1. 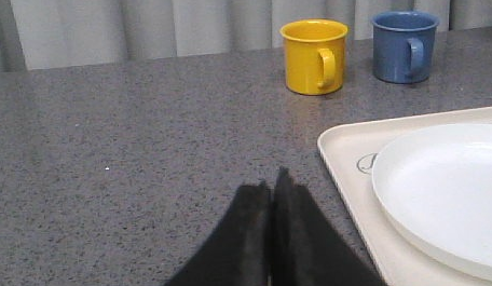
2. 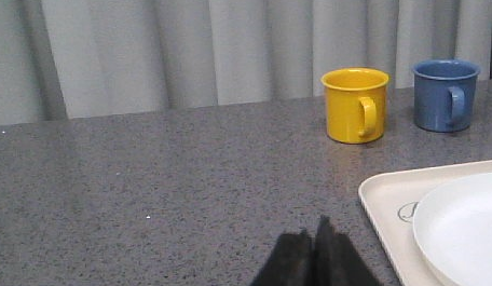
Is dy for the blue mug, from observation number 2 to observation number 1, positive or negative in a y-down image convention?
Negative.

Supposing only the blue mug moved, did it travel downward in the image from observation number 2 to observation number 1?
No.

